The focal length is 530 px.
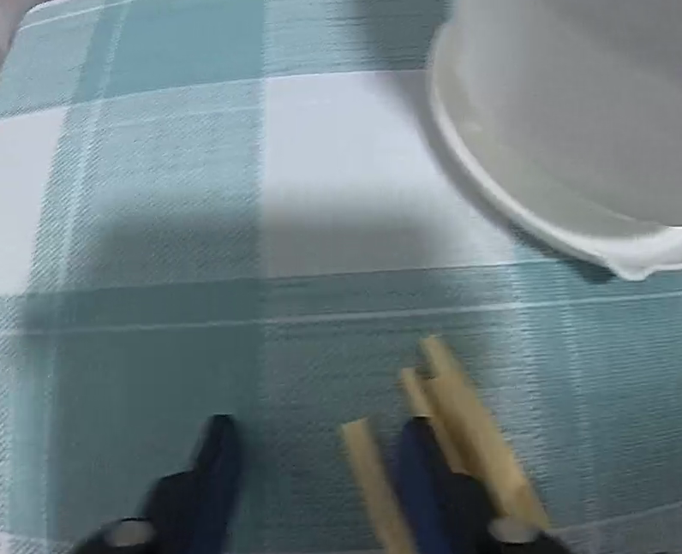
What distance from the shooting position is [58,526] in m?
0.11

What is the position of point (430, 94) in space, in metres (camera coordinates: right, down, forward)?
(0.026, -0.053, 0.147)

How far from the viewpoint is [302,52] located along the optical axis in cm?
17.2

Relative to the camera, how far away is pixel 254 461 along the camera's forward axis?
121 mm

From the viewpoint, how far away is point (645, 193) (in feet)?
0.34

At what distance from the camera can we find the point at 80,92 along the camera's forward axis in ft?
0.56

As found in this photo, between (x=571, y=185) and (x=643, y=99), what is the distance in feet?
0.12

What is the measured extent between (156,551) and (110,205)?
110 mm

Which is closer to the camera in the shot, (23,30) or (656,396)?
(656,396)

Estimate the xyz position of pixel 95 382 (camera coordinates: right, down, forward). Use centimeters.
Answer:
(-6.6, 2.8, 12.9)

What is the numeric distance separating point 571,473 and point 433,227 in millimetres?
75

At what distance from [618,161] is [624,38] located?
33 mm

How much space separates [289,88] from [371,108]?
2.8cm

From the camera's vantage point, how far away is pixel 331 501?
117mm

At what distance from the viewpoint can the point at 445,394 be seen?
12.5 centimetres

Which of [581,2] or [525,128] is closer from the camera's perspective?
[581,2]

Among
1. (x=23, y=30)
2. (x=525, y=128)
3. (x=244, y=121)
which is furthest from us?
(x=23, y=30)

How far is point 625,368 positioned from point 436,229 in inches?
2.55

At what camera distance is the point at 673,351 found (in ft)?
0.42

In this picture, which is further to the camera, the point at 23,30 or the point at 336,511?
the point at 23,30

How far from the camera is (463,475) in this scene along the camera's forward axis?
93 mm

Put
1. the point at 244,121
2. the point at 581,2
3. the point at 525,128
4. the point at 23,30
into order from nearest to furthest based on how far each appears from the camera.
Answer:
1. the point at 581,2
2. the point at 525,128
3. the point at 244,121
4. the point at 23,30

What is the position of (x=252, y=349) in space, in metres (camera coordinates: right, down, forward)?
(-0.022, 0.018, 0.132)
